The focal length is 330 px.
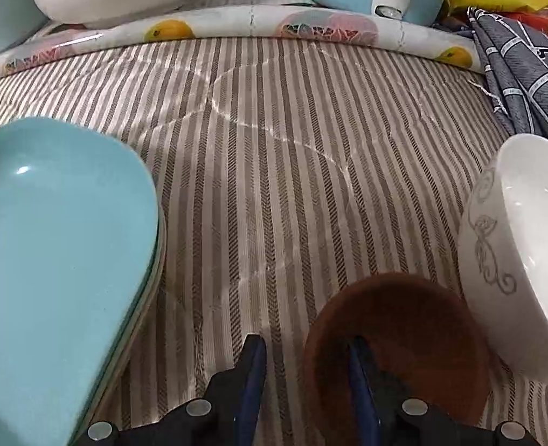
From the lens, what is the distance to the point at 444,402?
0.324 ft

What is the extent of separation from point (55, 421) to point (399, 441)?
0.121m

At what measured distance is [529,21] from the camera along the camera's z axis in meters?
0.252

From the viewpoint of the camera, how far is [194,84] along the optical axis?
20.1cm

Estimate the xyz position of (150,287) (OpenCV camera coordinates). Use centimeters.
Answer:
(-3.8, 1.9, 9.6)

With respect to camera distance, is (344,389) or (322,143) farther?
(322,143)

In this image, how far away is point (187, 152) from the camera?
170mm

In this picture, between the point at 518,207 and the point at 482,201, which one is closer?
the point at 482,201

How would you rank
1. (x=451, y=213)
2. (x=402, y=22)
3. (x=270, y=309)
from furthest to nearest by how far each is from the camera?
(x=402, y=22) > (x=451, y=213) > (x=270, y=309)

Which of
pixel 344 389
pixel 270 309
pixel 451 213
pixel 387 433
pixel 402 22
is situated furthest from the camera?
pixel 402 22

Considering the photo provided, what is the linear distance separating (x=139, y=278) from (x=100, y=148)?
63 mm

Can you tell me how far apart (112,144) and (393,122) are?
0.548 feet

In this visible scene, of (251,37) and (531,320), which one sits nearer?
(531,320)

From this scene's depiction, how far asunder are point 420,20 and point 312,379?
325 millimetres

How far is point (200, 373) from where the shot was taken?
0.381 ft

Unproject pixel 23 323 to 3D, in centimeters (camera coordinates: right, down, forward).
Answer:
(-10.8, 3.8, 10.6)

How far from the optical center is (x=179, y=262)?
138mm

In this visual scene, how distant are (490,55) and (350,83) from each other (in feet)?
0.469

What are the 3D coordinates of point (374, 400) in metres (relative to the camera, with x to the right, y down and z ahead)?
(0.026, 0.046, 0.074)

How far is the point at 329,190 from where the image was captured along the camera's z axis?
16.5 centimetres

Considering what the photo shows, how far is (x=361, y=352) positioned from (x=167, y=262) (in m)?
0.088

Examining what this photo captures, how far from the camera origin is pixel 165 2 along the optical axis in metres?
0.219

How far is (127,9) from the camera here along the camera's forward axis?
8.09 inches
